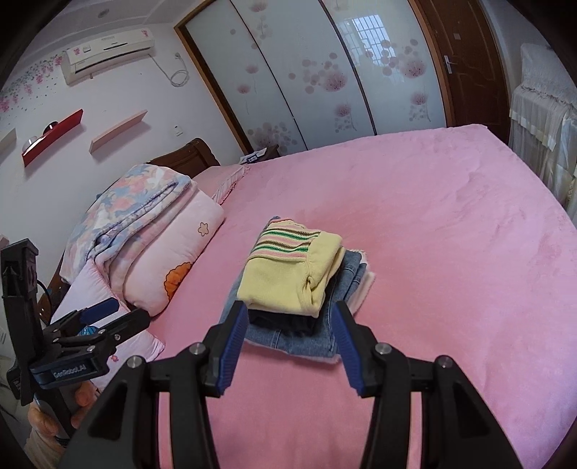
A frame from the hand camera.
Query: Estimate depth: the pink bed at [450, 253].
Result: 17.1 inches
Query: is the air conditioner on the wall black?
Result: No, it's white.
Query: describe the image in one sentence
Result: A bedroom seen from above a pink-covered bed with a small pile of folded clothes on it, pillows and a folded blanket at the left, a wardrobe with floral doors behind, and black and blue grippers in the foreground.
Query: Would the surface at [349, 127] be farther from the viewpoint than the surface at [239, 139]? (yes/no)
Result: No
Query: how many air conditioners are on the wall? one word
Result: One
